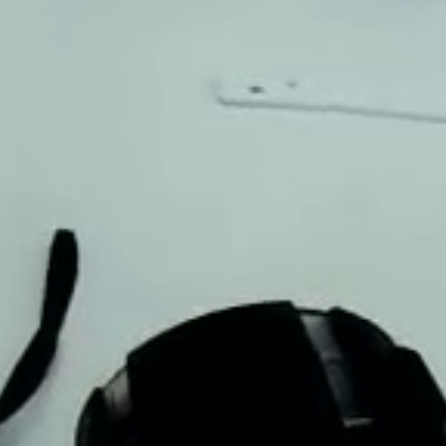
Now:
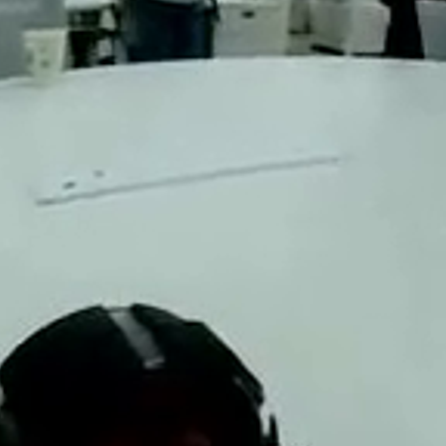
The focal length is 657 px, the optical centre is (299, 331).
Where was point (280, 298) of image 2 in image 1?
out of view
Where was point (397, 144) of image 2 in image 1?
out of view
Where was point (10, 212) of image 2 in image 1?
[184, 106]
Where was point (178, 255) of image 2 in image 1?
[363, 205]
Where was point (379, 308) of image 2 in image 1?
out of view
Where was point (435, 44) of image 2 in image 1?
out of view
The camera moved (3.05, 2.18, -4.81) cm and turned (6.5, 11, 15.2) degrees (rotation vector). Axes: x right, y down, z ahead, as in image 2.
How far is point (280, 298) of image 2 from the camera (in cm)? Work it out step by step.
Same point in image 1: out of view, so can't triangulate
Depth by eye ≈ 38.4 cm
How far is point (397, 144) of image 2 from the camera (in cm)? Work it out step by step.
Same point in image 1: out of view, so can't triangulate
Depth by eye ≈ 72.4 cm
